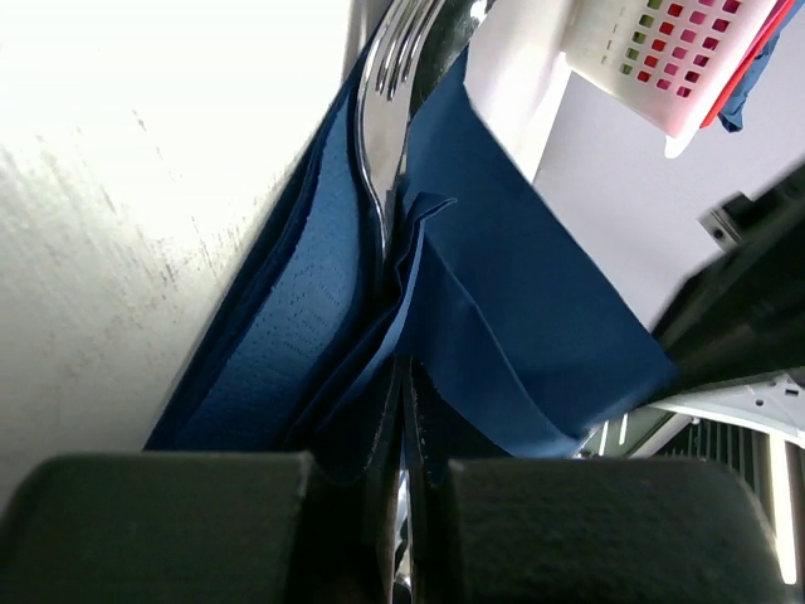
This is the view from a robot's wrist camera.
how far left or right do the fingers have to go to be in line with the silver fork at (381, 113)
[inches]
0.1 in to the left
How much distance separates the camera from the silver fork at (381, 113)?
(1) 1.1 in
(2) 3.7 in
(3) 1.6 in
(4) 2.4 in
2
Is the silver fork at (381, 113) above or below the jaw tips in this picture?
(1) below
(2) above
2
